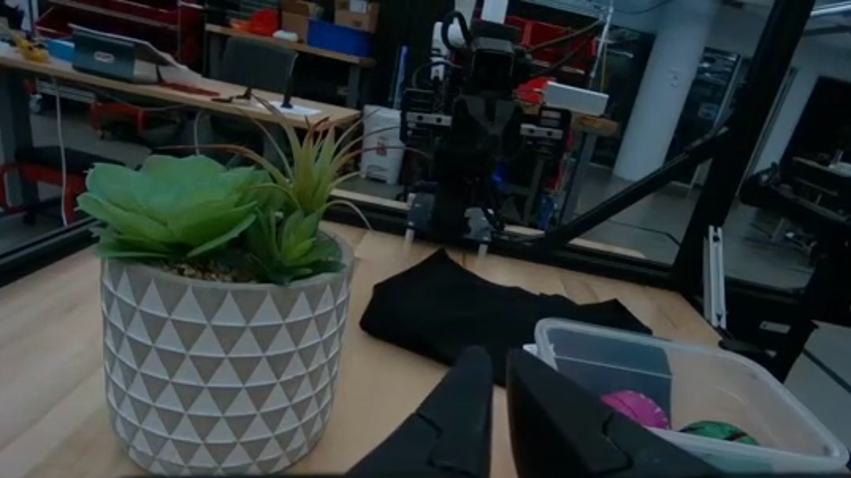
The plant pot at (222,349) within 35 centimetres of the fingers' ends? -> Yep
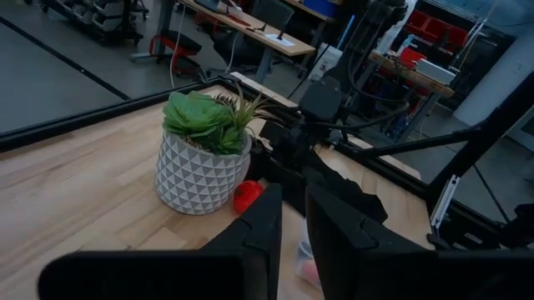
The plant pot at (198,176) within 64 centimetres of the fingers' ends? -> Yep
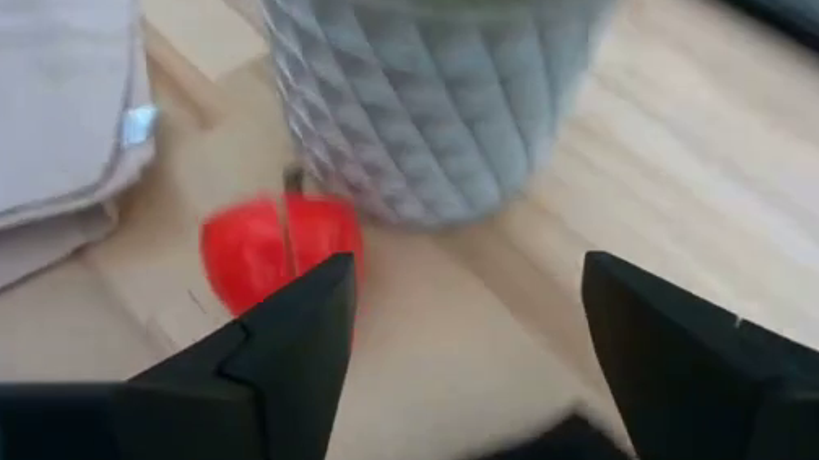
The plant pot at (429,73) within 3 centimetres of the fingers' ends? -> Nope
